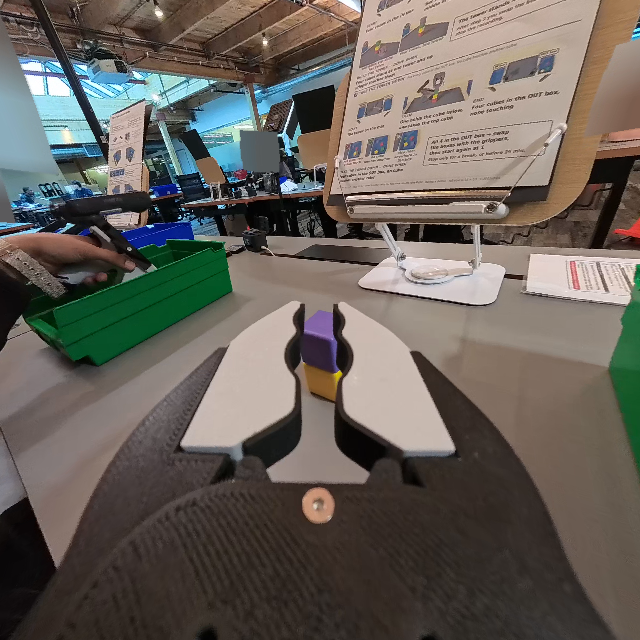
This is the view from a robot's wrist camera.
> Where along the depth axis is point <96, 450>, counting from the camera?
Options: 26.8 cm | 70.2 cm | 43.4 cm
26.8 cm
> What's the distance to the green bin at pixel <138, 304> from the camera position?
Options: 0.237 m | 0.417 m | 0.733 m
0.417 m
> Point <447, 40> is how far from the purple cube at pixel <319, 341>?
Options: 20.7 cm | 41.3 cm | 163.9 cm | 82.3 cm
41.3 cm
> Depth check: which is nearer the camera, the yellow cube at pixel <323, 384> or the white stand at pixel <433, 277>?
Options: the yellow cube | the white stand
the yellow cube
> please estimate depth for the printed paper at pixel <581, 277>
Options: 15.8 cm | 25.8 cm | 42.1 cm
42.1 cm
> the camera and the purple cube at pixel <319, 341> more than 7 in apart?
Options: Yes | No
Yes
